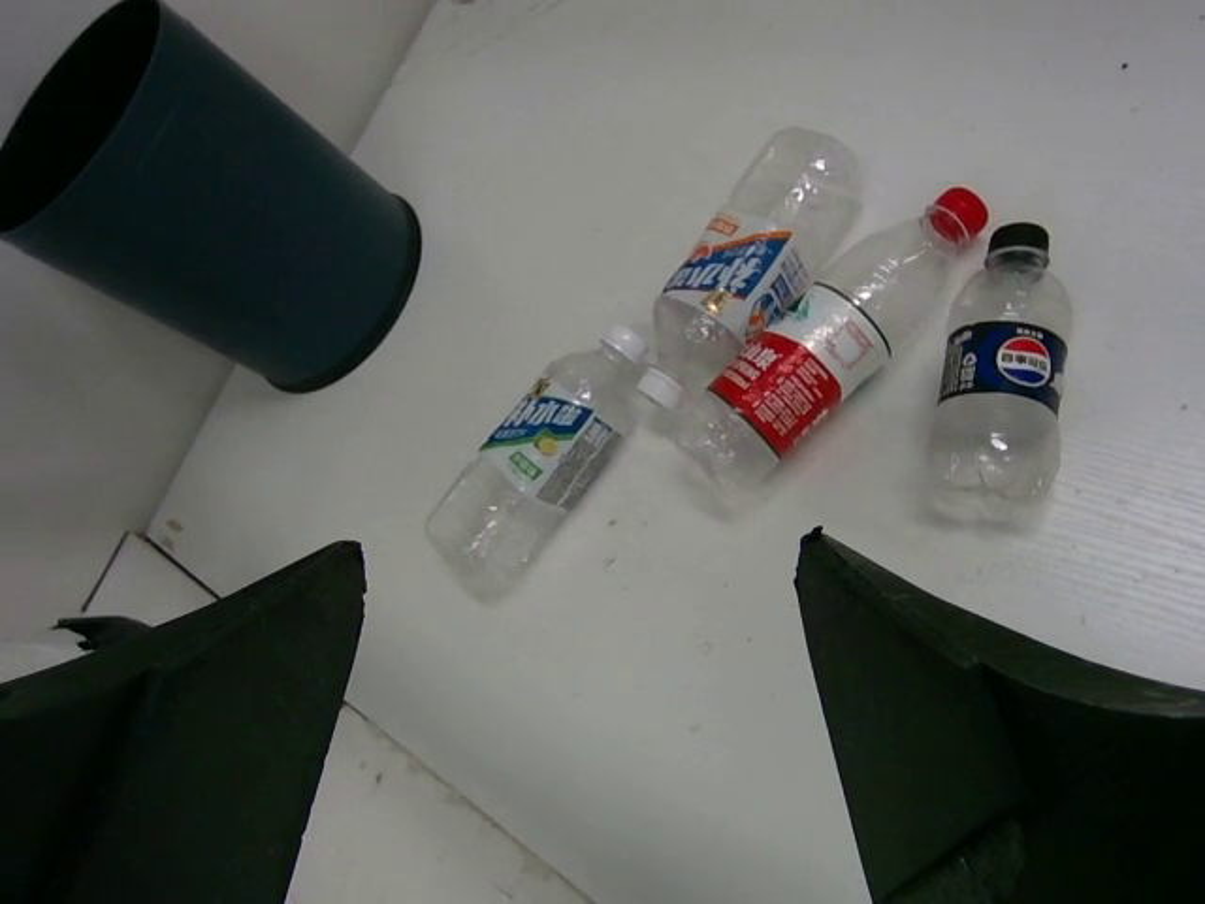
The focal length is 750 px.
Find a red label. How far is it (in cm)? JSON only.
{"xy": [780, 387], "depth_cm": 41.2}
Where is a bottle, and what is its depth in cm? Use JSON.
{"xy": [868, 302], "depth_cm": 41.3}
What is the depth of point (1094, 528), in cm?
36.7
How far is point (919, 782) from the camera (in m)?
0.092
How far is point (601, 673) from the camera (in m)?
0.471
